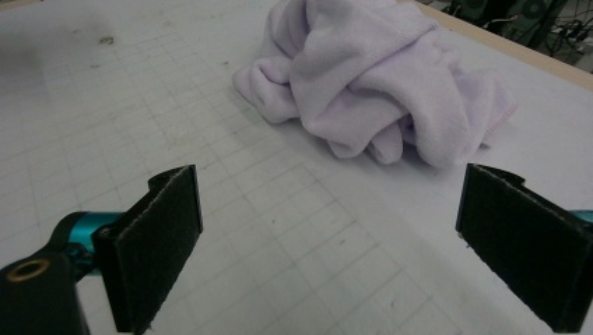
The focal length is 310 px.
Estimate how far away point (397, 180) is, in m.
0.211
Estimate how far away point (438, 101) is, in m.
0.178
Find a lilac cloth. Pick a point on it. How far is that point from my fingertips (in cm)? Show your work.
Where the fingertips would meet: at (320, 184), depth ~ 11.2 cm
Lilac cloth: at (357, 71), depth ~ 18.5 cm
Ahead = object depth - fingertip depth = 18.5 - 11.2 = 7.3 cm
Right of the fingertips ~ 2.9 cm
Down from the fingertips ~ -6.5 cm
Straight-line distance = sqrt(ahead**2 + right**2 + down**2) = sqrt(7.3**2 + 2.9**2 + (-6.5)**2) = 10.2 cm
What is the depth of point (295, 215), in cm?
19.4
